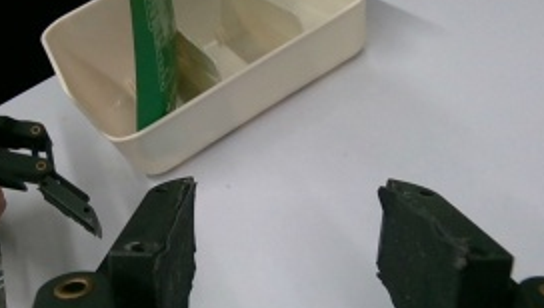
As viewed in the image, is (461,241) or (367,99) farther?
(367,99)

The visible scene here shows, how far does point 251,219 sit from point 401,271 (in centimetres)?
19.4

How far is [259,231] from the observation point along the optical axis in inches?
10.75

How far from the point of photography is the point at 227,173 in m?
0.316

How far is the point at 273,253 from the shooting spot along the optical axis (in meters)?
0.258

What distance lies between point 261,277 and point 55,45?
25.4 centimetres

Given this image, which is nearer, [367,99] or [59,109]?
[367,99]

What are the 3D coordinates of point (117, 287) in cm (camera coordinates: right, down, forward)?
(-2.5, 2.2, 6.8)

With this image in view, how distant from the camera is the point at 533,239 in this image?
22.3 cm

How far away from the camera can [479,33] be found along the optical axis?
34.8cm

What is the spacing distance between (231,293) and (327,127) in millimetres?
140

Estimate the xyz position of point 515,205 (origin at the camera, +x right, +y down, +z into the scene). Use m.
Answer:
(0.129, 0.028, 0.238)

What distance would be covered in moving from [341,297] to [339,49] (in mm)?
197

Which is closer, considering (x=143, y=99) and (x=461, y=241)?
(x=461, y=241)

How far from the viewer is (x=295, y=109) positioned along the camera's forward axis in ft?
1.132

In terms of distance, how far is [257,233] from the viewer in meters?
0.272

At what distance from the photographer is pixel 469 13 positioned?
0.371 m

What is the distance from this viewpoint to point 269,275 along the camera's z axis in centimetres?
24.9

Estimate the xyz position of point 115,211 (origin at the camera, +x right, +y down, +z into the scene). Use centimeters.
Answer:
(-11.9, 4.3, 32.1)

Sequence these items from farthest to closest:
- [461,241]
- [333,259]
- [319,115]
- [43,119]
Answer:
[43,119] → [319,115] → [333,259] → [461,241]

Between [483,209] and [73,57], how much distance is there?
0.332 meters

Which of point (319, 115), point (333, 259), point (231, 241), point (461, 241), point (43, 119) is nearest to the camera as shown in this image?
point (461, 241)

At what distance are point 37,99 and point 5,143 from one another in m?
0.259
